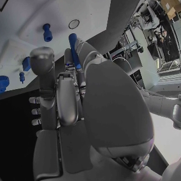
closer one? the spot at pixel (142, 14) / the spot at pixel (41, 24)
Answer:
The spot at pixel (41, 24).
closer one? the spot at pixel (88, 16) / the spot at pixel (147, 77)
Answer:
The spot at pixel (88, 16).
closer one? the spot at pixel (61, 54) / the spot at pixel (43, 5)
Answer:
The spot at pixel (43, 5).
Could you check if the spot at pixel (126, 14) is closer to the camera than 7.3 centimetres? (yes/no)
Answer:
No.
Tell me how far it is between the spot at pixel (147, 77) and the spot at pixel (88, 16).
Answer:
About 356 centimetres.
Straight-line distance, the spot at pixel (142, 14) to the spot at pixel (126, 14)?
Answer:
About 274 centimetres.
